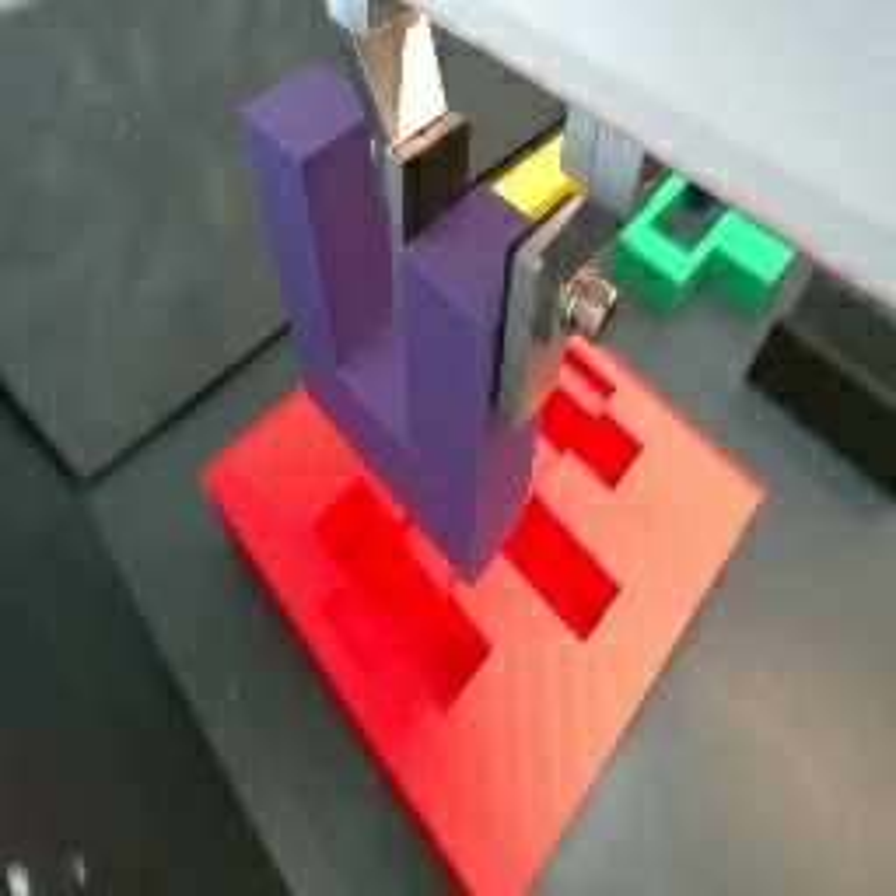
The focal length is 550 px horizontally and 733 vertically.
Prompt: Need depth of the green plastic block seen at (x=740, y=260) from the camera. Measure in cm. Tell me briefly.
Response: About 44.3 cm from the camera.

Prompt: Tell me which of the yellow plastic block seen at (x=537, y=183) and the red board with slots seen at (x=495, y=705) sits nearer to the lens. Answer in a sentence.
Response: The red board with slots is closest.

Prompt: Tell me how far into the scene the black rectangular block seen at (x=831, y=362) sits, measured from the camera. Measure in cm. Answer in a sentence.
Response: I'd estimate 37.0 cm.

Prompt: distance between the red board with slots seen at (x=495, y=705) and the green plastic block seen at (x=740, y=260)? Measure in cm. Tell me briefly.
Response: About 35.4 cm apart.

